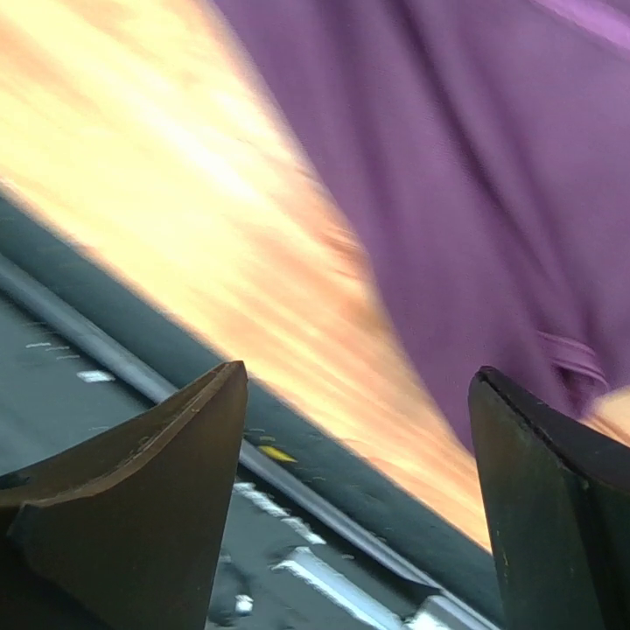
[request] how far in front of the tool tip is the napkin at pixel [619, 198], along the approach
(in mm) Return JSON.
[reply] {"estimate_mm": 53}
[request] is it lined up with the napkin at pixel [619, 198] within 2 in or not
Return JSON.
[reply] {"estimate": false}
